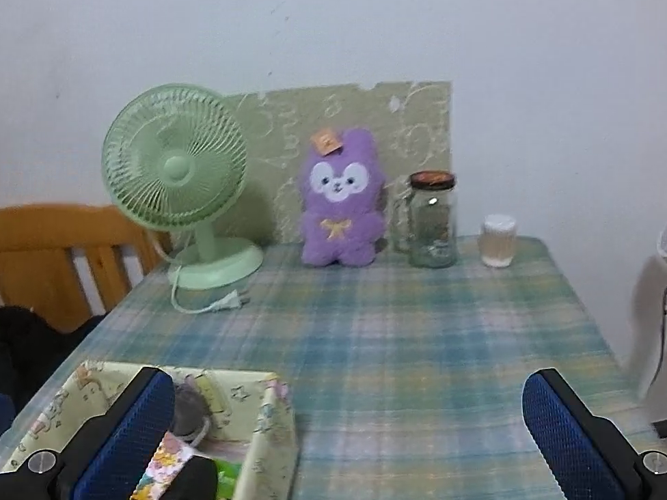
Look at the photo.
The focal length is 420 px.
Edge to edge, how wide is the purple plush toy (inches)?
It's about 5.1 in across.
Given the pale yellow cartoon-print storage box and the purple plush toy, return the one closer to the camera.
Closer: the pale yellow cartoon-print storage box
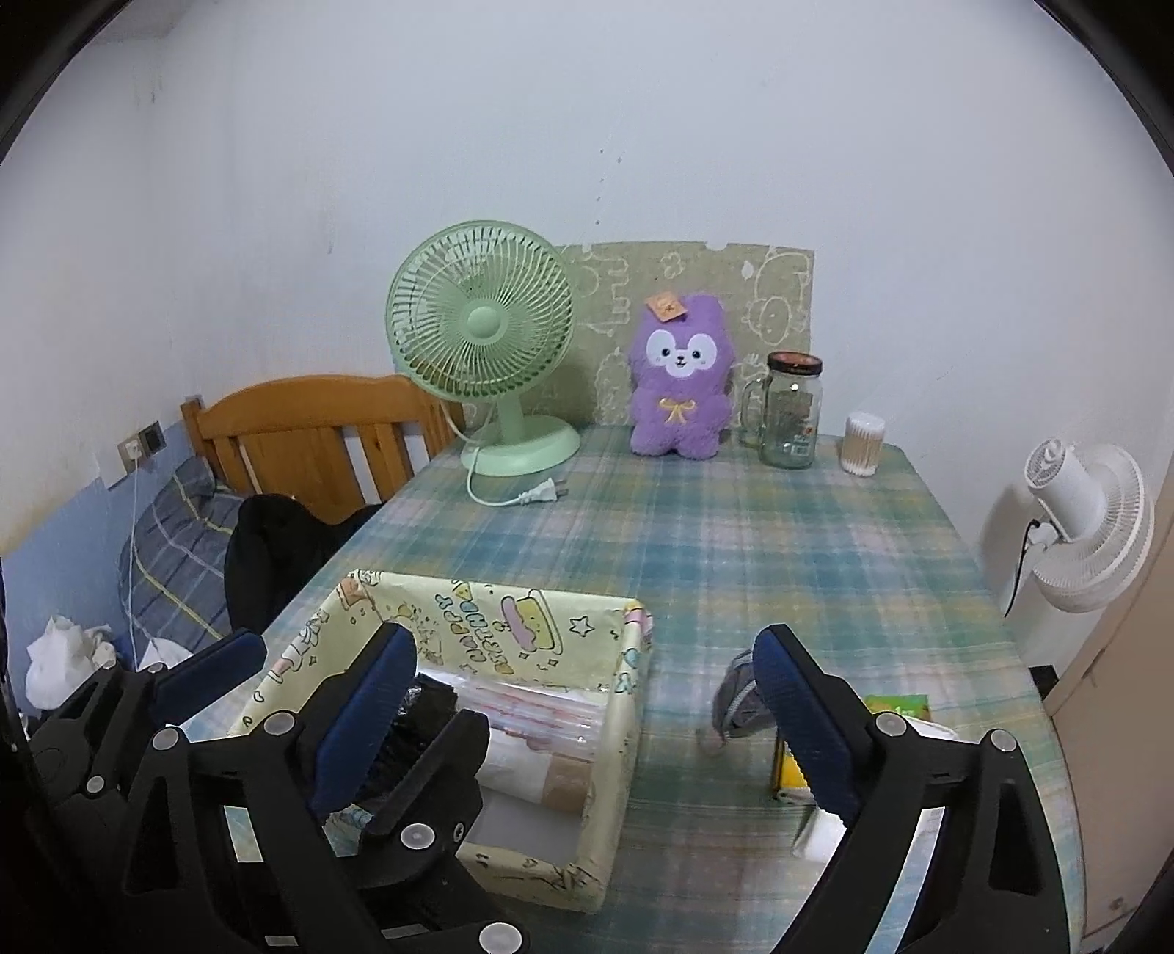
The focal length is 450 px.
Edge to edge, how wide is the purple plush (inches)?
It's about 5.4 in across.
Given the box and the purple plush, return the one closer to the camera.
Closer: the box
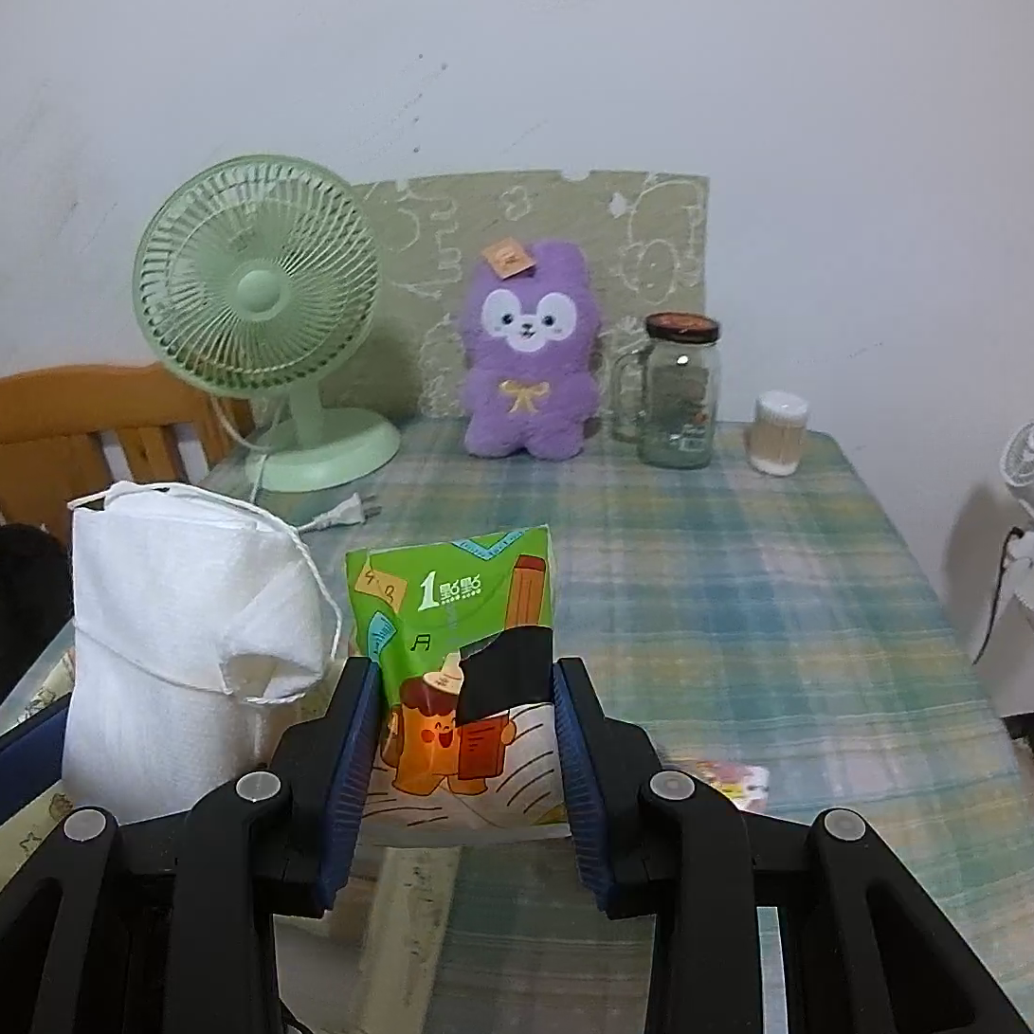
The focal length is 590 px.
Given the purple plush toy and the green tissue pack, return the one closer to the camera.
Closer: the green tissue pack
